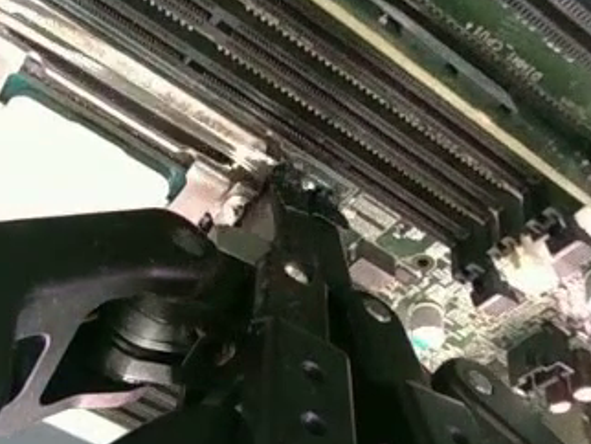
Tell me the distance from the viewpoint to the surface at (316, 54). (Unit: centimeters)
Along the camera's viewing axis, the surface at (316, 54) is 13.9 cm out.
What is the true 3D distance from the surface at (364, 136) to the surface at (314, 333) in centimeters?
In the real scene, the surface at (364, 136) and the surface at (314, 333) are separated by 5.5 cm, point to point.
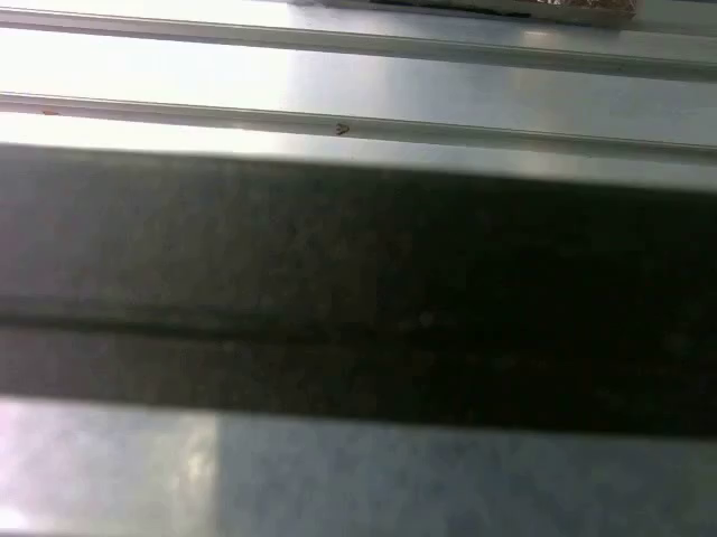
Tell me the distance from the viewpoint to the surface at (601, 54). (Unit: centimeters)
Along the camera's viewing axis, the surface at (601, 54) is 20.7 cm out.
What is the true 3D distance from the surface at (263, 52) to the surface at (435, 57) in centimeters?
In the real scene, the surface at (263, 52) and the surface at (435, 57) are separated by 8.0 cm, point to point.
